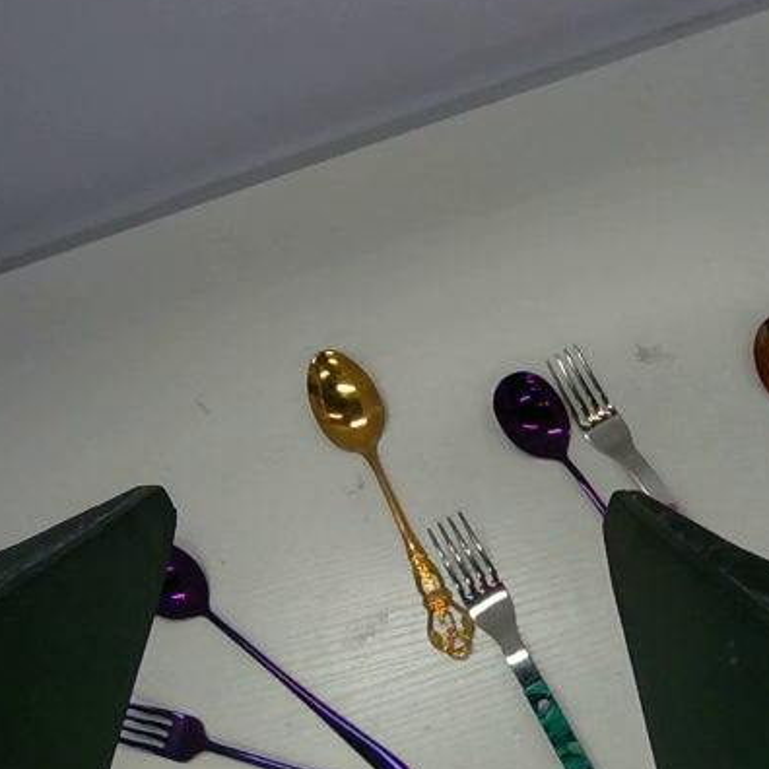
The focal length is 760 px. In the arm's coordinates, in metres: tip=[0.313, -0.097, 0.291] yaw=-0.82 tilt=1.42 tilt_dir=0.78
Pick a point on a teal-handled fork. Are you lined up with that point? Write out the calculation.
Teal-handled fork: pixel (486, 591)
Going straight down, the gripper lands at: (514, 723)
Gap right in the picture ≈ -0.011 m
Gap up in the picture ≈ 0.069 m
Picture right, in the arm's axes = (cos(yaw), sin(yaw)) = (cos(-0.82), sin(-0.82)) = (0.682, -0.731)
Picture up, in the arm's axes = (-sin(yaw), cos(yaw)) = (0.731, 0.682)
Move = gap right × picture right + gap up × picture up = -0.011 × (0.682, -0.731) + 0.069 × (0.731, 0.682) = (0.043, 0.055) m
Target = tip + move = (0.313, -0.097) + (0.043, 0.055) = (0.356, -0.042) m
Length of the move = √(0.043² + 0.055²) = 0.070 m
Lined up (within 0.02 m)? 0.070 ≥ 0.02, so no
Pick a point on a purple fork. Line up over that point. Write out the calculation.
Purple fork: pixel (290, 768)
Going straight down, the gripper lands at: (514, 723)
Gap right in the picture ≈ -0.117 m
Gap up in the picture ≈ -0.018 m
Picture right, in the arm's axes = (cos(yaw), sin(yaw)) = (cos(-0.82), sin(-0.82)) = (0.682, -0.731)
Picture up, in the arm's axes = (-sin(yaw), cos(yaw)) = (0.731, 0.682)
Move = gap right × picture right + gap up × picture up = -0.117 × (0.682, -0.731) + (-0.018) × (0.731, 0.682) = (-0.093, 0.073) m
Target = tip + move = (0.313, -0.097) + (-0.093, 0.073) = (0.220, -0.024) m
Length of the move = √((-0.093)² + 0.073²) = 0.118 m
Lined up already (within 0.02 m)? 0.118 ≥ 0.02, so no
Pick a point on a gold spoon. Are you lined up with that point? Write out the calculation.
Gold spoon: pixel (348, 402)
Going straight down, the gripper lands at: (514, 723)
Gap right in the picture ≈ -0.087 m
Gap up in the picture ≈ 0.182 m
Picture right, in the arm's axes = (cos(yaw), sin(yaw)) = (cos(-0.82), sin(-0.82)) = (0.682, -0.731)
Picture up, in the arm's axes = (-sin(yaw), cos(yaw)) = (0.731, 0.682)
Move = gap right × picture right + gap up × picture up = -0.087 × (0.682, -0.731) + 0.182 × (0.731, 0.682) = (0.074, 0.188) m
Target = tip + move = (0.313, -0.097) + (0.074, 0.188) = (0.387, 0.091) m
Length of the move = √(0.074² + 0.188²) = 0.202 m
Lined up (within 0.02 m)? 0.202 ≥ 0.02, so no
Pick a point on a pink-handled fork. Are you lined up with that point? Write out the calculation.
Pink-handled fork: pixel (587, 395)
Going straight down, the gripper lands at: (514, 723)
Gap right in the picture ≈ 0.056 m
Gap up in the picture ≈ 0.183 m
Picture right, in the arm's axes = (cos(yaw), sin(yaw)) = (cos(-0.82), sin(-0.82)) = (0.682, -0.731)
Picture up, in the arm's axes = (-sin(yaw), cos(yaw)) = (0.731, 0.682)
Move = gap right × picture right + gap up × picture up = 0.056 × (0.682, -0.731) + 0.183 × (0.731, 0.682) = (0.172, 0.084) m
Target = tip + move = (0.313, -0.097) + (0.172, 0.084) = (0.485, -0.013) m
Length of the move = √(0.172² + 0.084²) = 0.191 m
Lined up (within 0.02 m)? 0.191 ≥ 0.02, so no
